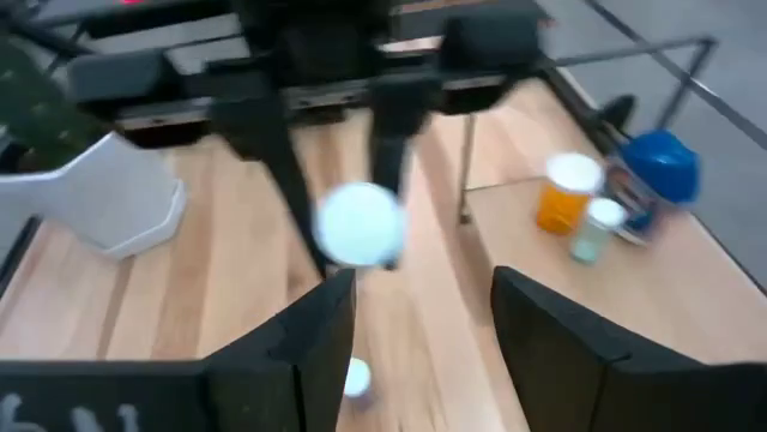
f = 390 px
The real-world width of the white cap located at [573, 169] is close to 0.045 meters.
